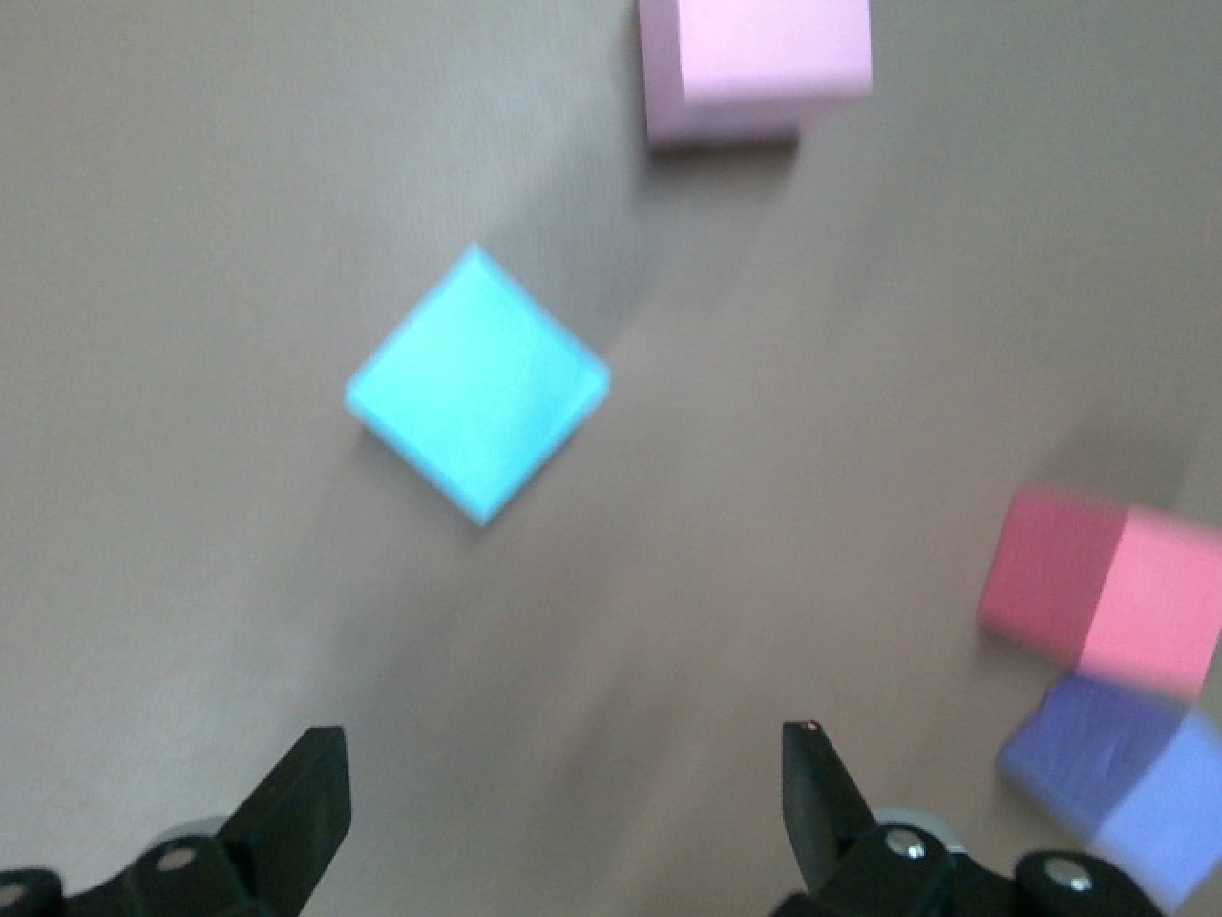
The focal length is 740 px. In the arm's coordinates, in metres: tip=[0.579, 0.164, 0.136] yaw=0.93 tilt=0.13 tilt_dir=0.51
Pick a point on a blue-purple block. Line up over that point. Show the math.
Blue-purple block: pixel (1121, 763)
Going straight down, the gripper lands at: (543, 550)
Gap right in the image ~ 0.237 m
Gap up in the image ~ -0.092 m
Image right, in the arm's axes = (cos(yaw), sin(yaw)) = (cos(0.93), sin(0.93)) = (0.598, 0.802)
Image up, in the arm's axes = (-sin(yaw), cos(yaw)) = (-0.802, 0.598)
Move = gap right * image right + gap up * image up = 0.237 * (0.598, 0.802) + (-0.092) * (-0.802, 0.598) = (0.216, 0.135) m
New position = tip + move = (0.579, 0.164) + (0.216, 0.135) = (0.795, 0.299) m
Distance to move = sqrt(0.216**2 + 0.135**2) = 0.255 m
Lined up already (within 0.02 m)? 0.255 >= 0.02, so no
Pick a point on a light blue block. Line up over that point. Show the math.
Light blue block: pixel (478, 386)
Going straight down, the gripper lands at: (543, 550)
Gap right in the image ~ -0.020 m
Gap up in the image ~ 0.071 m
Image right, in the arm's axes = (cos(yaw), sin(yaw)) = (cos(0.93), sin(0.93)) = (0.598, 0.802)
Image up, in the arm's axes = (-sin(yaw), cos(yaw)) = (-0.802, 0.598)
Move = gap right * image right + gap up * image up = -0.020 * (0.598, 0.802) + 0.071 * (-0.802, 0.598) = (-0.069, 0.026) m
New position = tip + move = (0.579, 0.164) + (-0.069, 0.026) = (0.510, 0.190) m
Distance to move = sqrt((-0.069)**2 + 0.026**2) = 0.074 m
Lined up already (within 0.02 m)? 0.074 >= 0.02, so no
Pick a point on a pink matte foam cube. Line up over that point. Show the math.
Pink matte foam cube: pixel (1104, 587)
Going straight down, the gripper lands at: (543, 550)
Gap right in the image ~ 0.210 m
Gap up in the image ~ -0.008 m
Image right, in the arm's axes = (cos(yaw), sin(yaw)) = (cos(0.93), sin(0.93)) = (0.598, 0.802)
Image up, in the arm's axes = (-sin(yaw), cos(yaw)) = (-0.802, 0.598)
Move = gap right * image right + gap up * image up = 0.210 * (0.598, 0.802) + (-0.008) * (-0.802, 0.598) = (0.132, 0.164) m
New position = tip + move = (0.579, 0.164) + (0.132, 0.164) = (0.711, 0.328) m
Distance to move = sqrt(0.132**2 + 0.164**2) = 0.211 m
Lined up already (within 0.02 m)? 0.211 >= 0.02, so no
